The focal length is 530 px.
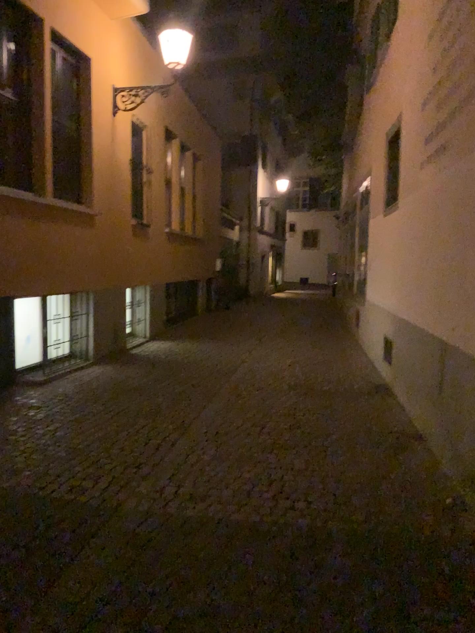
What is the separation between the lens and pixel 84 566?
2.64 metres

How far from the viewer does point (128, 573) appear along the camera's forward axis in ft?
8.52

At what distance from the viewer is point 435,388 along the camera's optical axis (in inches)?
159

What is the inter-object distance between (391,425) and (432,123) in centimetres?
261

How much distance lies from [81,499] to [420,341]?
291 centimetres

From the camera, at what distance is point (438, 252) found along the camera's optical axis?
4.04 meters

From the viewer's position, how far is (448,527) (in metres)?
2.95

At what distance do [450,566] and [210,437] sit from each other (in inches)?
90.4

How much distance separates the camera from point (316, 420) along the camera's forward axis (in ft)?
16.4

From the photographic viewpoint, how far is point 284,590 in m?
2.44

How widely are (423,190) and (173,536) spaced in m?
3.32

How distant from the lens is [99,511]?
10.5 feet

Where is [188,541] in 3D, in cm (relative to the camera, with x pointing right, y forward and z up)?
(-27, 289, -128)

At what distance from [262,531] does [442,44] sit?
3699 millimetres

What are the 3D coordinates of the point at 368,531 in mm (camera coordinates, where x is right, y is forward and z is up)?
(747, 2975, -1256)

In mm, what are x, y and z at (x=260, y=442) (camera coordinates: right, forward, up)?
(195, 4398, -1112)

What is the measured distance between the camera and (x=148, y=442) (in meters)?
4.36
